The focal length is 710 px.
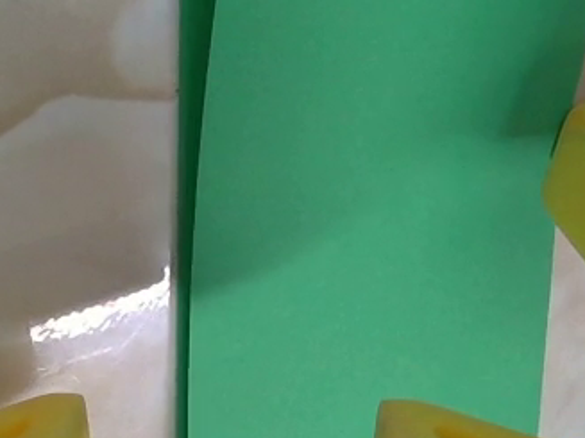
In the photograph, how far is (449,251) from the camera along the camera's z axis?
5.84 inches

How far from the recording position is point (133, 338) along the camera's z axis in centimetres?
10.9

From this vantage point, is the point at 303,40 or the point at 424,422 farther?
the point at 303,40

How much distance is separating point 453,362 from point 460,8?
0.078 m

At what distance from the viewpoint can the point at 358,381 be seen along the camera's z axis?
14.4 centimetres

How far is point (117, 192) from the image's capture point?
99mm

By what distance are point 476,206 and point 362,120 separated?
4.0 centimetres

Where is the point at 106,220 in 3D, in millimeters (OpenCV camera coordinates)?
(-27, 0, 100)

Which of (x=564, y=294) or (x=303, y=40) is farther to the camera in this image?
(x=564, y=294)

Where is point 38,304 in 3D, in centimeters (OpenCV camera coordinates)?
(-3.6, 1.2, 9.8)

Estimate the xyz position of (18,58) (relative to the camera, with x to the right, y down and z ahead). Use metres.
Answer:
(-0.034, -0.020, 0.085)

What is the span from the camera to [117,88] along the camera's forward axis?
0.309 feet

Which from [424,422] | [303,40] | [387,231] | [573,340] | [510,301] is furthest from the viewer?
[573,340]

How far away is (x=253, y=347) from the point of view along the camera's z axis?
12.5cm

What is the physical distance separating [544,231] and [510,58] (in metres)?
0.046

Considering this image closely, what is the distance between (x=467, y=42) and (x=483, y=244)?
0.045 meters

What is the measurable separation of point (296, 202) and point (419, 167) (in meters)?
0.029

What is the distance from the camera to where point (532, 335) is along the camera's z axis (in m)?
0.177

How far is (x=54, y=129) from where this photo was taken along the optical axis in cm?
9.1

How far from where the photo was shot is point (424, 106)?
0.131 meters

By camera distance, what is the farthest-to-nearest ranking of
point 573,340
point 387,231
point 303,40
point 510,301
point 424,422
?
point 573,340 > point 510,301 > point 387,231 > point 303,40 > point 424,422

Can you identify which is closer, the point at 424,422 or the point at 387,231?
the point at 424,422

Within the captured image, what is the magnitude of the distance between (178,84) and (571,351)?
0.453ft
